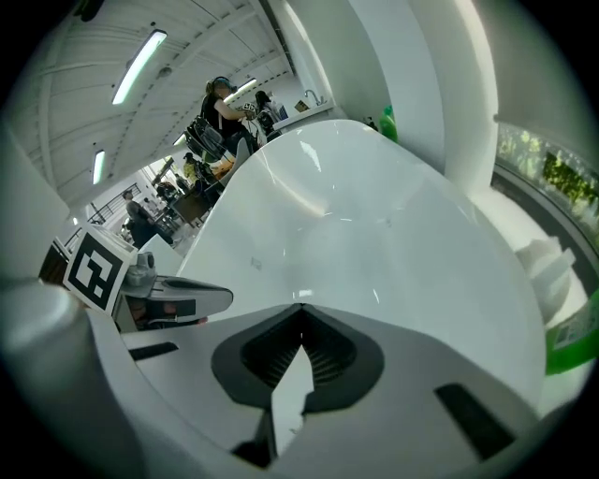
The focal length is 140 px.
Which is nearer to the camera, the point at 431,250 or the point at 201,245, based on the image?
the point at 431,250

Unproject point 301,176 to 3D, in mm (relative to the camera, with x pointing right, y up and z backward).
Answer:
(5, 380, -838)

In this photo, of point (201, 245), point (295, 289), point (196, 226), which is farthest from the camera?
point (196, 226)

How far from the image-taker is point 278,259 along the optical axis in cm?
68.6

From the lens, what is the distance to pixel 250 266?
0.51 meters

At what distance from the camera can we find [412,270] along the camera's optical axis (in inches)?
11.66

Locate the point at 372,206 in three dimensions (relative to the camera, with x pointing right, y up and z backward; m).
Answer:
(0.289, 0.127, -0.533)

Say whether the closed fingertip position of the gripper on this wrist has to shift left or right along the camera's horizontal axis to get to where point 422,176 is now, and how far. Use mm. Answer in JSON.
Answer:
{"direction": "right", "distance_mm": 233}

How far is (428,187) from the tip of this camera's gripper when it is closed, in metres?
0.28

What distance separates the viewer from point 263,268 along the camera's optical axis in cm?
57.1

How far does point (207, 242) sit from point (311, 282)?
1.444 feet

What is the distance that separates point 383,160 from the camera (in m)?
0.35

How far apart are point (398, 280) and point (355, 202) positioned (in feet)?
1.52

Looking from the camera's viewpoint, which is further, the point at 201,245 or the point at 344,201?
the point at 344,201

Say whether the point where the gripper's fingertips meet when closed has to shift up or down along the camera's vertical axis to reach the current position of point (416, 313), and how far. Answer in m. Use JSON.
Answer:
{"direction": "down", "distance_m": 0.147}

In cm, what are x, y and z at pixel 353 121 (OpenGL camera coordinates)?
(25.2, 56.1, -54.5)

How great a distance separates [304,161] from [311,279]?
0.68 meters

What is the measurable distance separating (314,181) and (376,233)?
498mm

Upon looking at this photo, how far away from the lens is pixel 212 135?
887mm

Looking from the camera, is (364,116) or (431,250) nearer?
(431,250)

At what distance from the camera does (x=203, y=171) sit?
251.8 cm

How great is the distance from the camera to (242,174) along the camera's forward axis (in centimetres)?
69.9

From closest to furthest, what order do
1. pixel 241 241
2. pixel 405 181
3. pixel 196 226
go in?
pixel 405 181
pixel 241 241
pixel 196 226

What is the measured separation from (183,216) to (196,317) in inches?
144.76

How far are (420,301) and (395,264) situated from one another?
13.6 centimetres

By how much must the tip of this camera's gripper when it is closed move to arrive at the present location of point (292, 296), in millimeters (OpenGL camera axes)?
(-30, -204, -484)

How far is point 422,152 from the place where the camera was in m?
0.24
